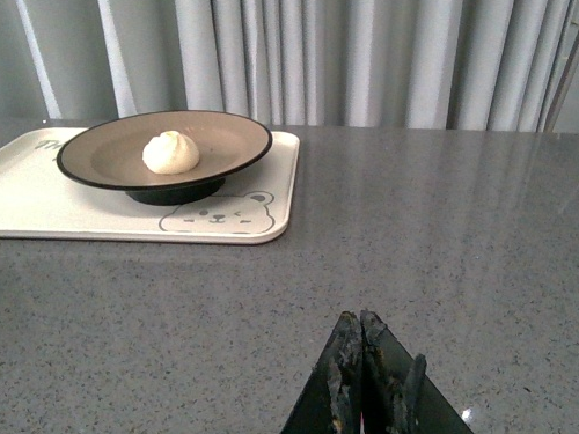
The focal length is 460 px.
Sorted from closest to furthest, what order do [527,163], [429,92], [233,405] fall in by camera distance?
1. [233,405]
2. [527,163]
3. [429,92]

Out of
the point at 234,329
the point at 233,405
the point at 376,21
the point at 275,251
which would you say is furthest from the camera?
the point at 376,21

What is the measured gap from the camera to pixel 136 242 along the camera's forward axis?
429mm

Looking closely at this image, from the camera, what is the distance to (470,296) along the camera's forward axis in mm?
354

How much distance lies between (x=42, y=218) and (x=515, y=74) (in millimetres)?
639

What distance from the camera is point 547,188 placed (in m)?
0.52

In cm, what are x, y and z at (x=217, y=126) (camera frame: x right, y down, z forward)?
(-9.0, -11.3, 58.0)

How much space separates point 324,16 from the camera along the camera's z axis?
24.87 inches

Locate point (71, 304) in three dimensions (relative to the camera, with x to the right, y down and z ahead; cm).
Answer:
(-16.5, 6.7, 35.5)

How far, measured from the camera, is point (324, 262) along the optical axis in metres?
0.40

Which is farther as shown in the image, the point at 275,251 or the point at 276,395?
the point at 275,251

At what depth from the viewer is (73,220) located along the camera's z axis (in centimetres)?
46.4

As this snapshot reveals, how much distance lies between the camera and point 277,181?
53.2 centimetres

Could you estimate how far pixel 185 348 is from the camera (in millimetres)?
311

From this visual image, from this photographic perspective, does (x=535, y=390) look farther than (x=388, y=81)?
No

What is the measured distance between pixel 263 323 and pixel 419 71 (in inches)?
19.58

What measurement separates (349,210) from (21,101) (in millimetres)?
606

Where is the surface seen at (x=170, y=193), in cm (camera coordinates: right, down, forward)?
(-12.2, -2.4, 47.9)

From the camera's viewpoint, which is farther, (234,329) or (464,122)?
(464,122)

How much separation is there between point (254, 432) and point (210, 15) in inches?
22.15

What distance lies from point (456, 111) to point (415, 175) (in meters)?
0.23

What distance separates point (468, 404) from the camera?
0.880 ft

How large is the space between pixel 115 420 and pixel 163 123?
1.323 ft
